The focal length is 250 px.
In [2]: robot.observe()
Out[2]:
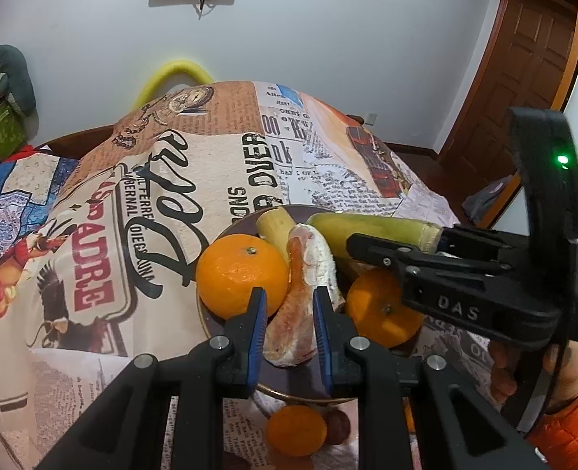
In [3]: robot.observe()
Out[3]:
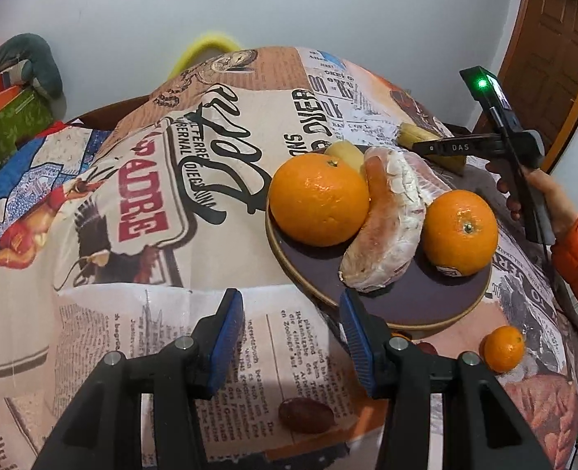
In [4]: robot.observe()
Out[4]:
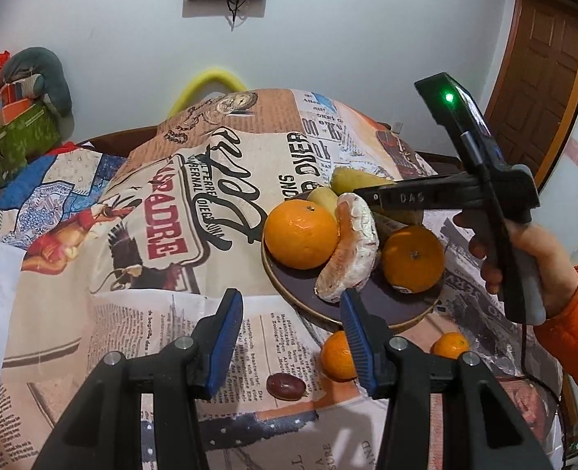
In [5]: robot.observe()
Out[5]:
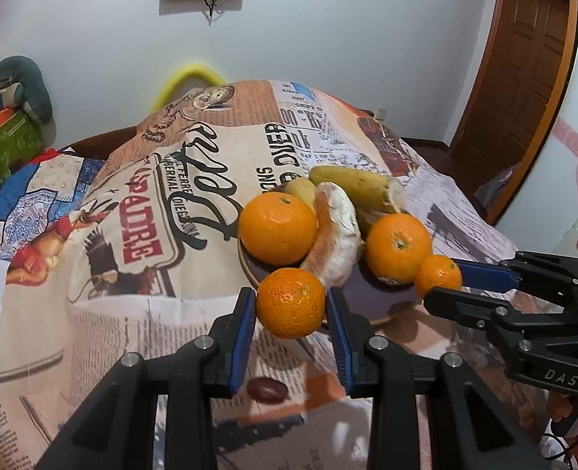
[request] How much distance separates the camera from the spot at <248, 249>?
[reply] 20.5 cm
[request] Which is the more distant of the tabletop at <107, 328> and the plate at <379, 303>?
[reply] the plate
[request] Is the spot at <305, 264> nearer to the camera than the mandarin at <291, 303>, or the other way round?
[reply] the mandarin at <291, 303>
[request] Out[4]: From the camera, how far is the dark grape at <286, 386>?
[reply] 14.5 cm
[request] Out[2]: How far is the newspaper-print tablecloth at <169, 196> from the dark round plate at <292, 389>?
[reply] 24.2 cm
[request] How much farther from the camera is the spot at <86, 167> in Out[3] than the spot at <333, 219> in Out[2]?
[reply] 30.1 cm
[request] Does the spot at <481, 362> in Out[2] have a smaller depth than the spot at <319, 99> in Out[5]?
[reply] yes
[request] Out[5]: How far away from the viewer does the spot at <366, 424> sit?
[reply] 12.9 cm
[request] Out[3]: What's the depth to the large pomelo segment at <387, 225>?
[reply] 14.1 cm
